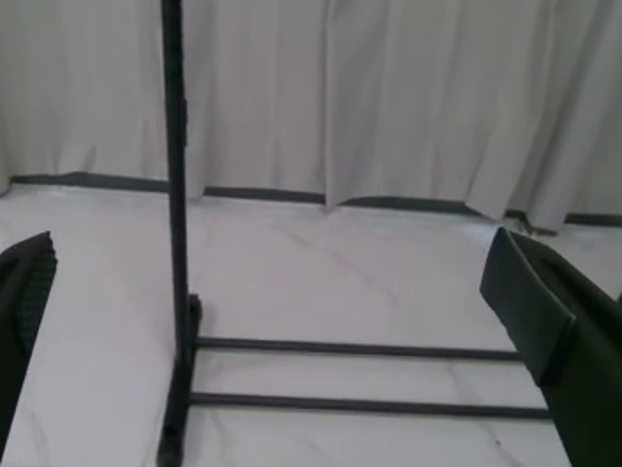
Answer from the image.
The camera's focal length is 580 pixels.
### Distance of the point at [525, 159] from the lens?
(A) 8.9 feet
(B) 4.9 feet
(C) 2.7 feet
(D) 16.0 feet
B

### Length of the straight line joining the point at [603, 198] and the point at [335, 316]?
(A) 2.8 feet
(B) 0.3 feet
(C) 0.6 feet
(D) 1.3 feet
A

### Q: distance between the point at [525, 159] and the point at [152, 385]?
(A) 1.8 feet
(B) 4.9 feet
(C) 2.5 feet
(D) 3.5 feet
D

